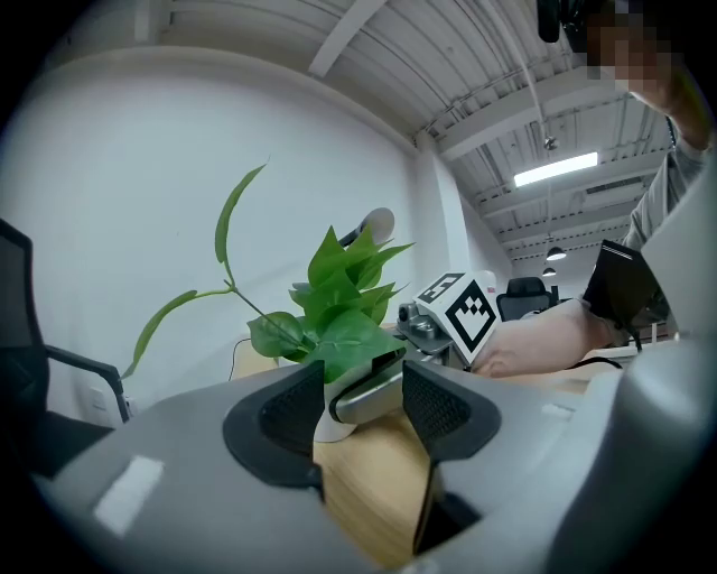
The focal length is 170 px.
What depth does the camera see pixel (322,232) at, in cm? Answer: 89.3 centimeters.
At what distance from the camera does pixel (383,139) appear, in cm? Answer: 134.7 centimeters.
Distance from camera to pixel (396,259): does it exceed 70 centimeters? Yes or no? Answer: Yes.
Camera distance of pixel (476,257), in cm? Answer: 246.3 centimeters.
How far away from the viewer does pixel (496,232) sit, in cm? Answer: 369.7 centimeters.
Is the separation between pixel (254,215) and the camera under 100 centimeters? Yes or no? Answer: Yes.
